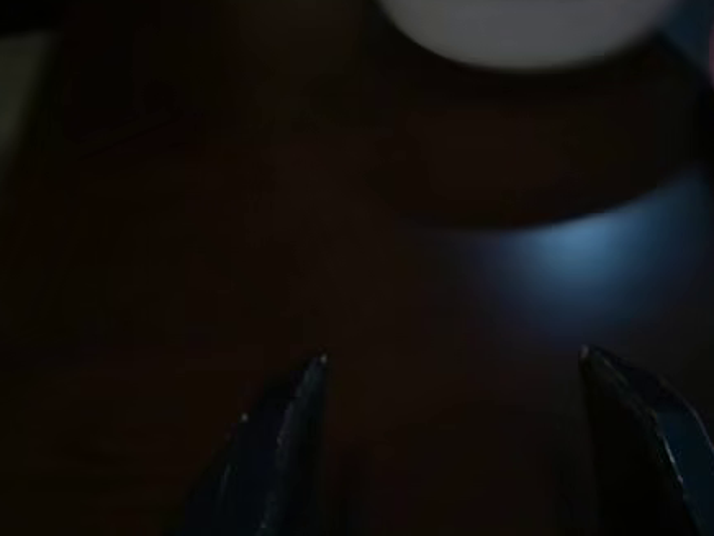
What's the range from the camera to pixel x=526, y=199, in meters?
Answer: About 0.222 meters.
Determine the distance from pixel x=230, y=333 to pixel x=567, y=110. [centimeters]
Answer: About 15.1 centimeters.
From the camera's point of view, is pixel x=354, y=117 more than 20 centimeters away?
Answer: Yes.
